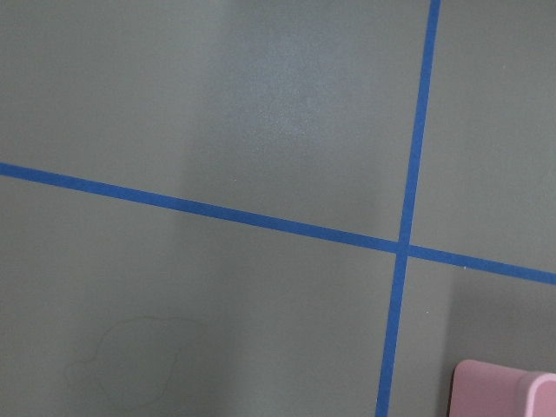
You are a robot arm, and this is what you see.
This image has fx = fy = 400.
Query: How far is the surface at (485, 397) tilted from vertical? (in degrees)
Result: 5
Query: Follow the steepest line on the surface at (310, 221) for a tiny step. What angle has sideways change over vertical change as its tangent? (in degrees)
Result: 90
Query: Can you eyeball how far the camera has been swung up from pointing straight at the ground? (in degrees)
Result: 11
